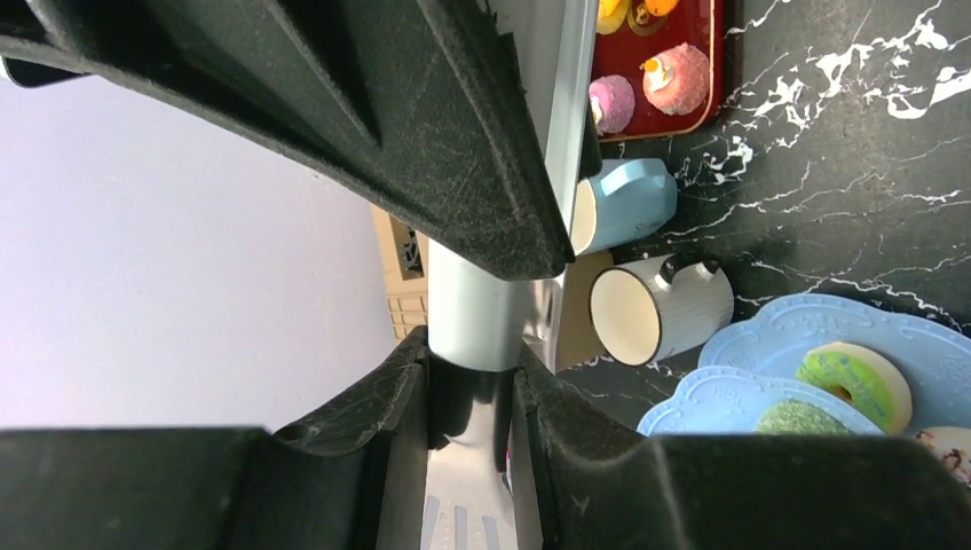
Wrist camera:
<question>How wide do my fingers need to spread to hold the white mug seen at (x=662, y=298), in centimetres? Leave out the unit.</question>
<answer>8.0</answer>
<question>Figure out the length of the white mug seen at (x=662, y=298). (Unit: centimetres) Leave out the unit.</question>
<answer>12.2</answer>
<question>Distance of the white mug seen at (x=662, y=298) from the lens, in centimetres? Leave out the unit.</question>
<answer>39.0</answer>
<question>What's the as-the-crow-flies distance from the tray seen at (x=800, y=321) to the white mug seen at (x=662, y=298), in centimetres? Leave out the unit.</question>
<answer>10.2</answer>
